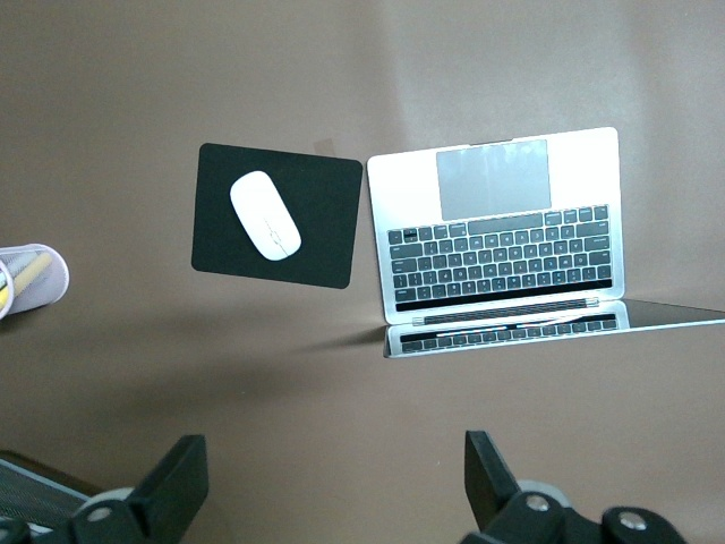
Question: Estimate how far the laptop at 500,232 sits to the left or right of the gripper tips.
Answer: right: 0.176 m

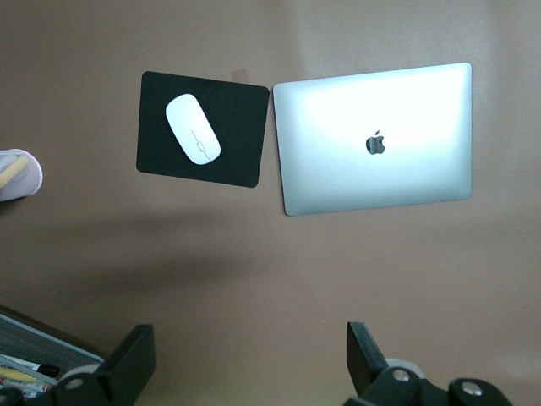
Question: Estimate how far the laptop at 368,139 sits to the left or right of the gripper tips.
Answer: right: 0.162 m

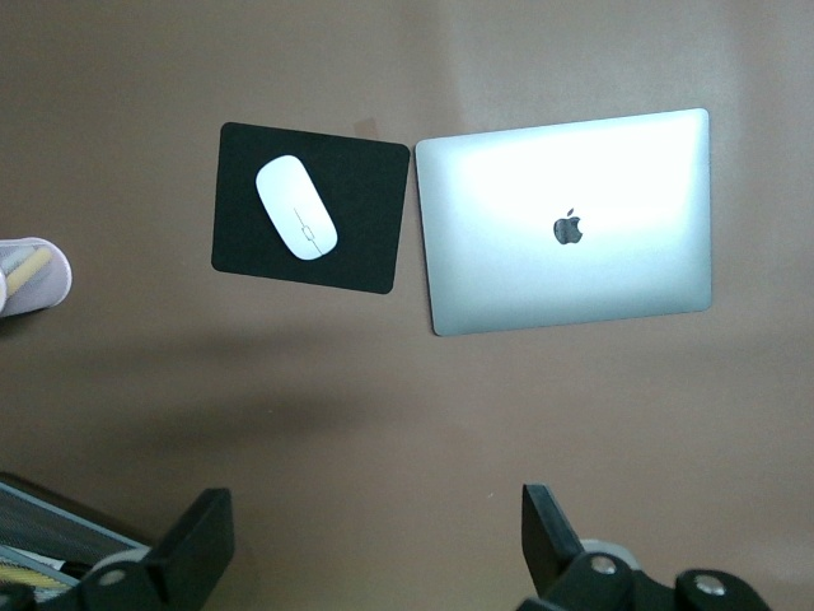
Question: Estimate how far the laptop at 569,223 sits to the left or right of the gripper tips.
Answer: right: 0.178 m

